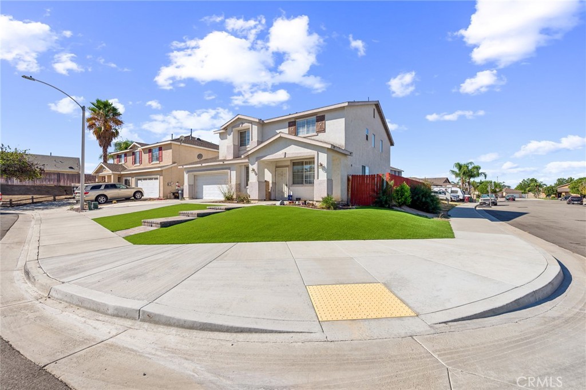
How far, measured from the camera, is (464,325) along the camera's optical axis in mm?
3297

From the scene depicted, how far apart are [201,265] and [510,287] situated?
18.3 feet

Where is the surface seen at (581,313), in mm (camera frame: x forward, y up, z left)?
(3758, -1708, -4153)

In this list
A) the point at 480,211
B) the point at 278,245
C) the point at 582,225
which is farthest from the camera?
the point at 480,211

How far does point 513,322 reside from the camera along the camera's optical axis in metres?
3.42

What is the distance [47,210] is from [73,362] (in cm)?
2392

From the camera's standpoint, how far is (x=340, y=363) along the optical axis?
258 cm

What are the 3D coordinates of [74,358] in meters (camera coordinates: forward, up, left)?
(2.69, -1.68, 2.26)

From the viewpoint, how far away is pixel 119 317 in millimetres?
3586

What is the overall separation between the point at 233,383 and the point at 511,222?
18476 mm

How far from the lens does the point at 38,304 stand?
13.2 ft

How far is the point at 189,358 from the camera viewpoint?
271cm

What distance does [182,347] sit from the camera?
113 inches

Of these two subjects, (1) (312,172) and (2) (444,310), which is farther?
(1) (312,172)

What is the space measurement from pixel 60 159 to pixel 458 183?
280ft

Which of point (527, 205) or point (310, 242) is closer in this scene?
point (310, 242)

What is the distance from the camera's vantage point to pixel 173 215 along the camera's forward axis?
40.8ft

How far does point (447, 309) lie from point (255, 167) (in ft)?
51.3

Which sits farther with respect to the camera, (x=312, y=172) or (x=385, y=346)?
(x=312, y=172)

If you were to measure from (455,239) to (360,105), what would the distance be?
12736 mm

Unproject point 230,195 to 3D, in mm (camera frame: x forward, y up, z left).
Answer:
(18453, -20, 4386)

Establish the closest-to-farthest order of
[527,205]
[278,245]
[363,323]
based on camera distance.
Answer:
[363,323] < [278,245] < [527,205]

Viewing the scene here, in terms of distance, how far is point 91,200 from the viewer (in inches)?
885
